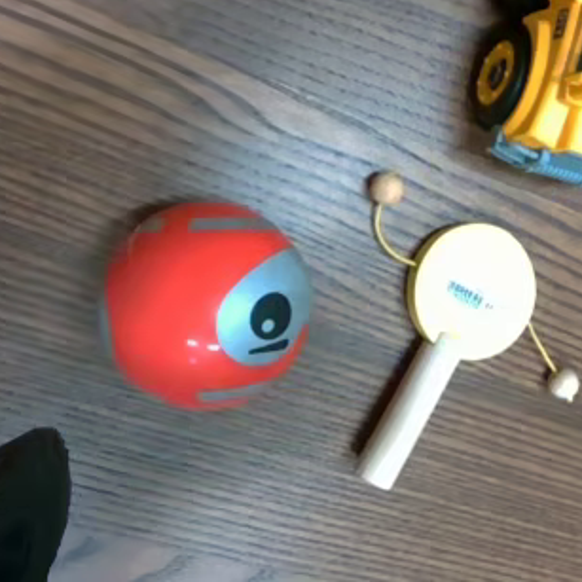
<question>I'd like to know the width of the red ball @ x=207, y=289.</question>
<answer>About 2.1 inches.</answer>
<question>So how far away from us is the red ball @ x=207, y=289 in this picture?</question>
<answer>About 6.0 inches.</answer>
